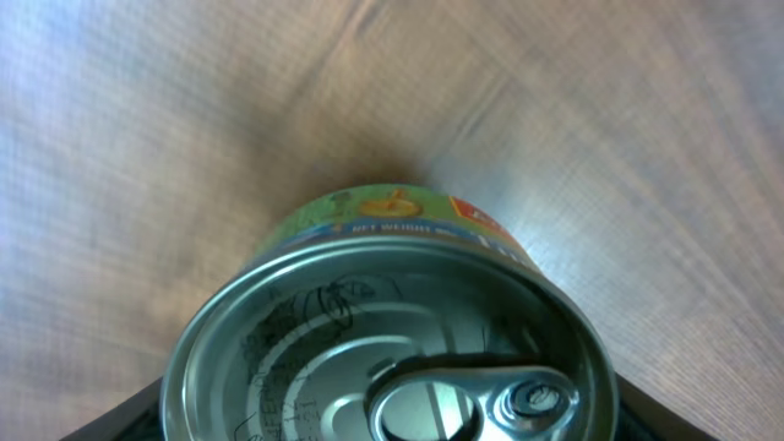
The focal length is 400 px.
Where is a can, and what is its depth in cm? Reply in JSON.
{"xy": [393, 331], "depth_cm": 5.8}
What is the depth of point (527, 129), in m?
0.11
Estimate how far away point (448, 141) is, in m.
0.10
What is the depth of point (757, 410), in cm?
22.2
